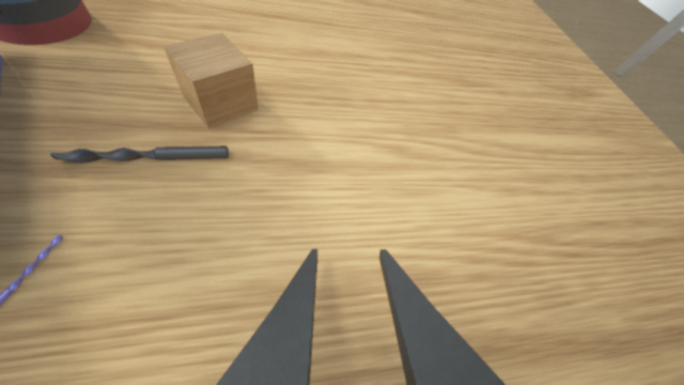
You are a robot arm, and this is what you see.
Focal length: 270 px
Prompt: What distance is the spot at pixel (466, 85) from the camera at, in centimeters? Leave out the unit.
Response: 27.4

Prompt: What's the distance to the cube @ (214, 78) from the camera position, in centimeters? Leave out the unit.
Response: 16.3

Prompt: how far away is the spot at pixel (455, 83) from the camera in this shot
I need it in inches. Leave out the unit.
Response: 10.7

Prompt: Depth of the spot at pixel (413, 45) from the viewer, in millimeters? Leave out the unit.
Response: 298

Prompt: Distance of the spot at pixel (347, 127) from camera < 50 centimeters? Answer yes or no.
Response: yes

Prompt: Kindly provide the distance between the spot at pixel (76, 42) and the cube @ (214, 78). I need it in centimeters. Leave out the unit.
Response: 14.9

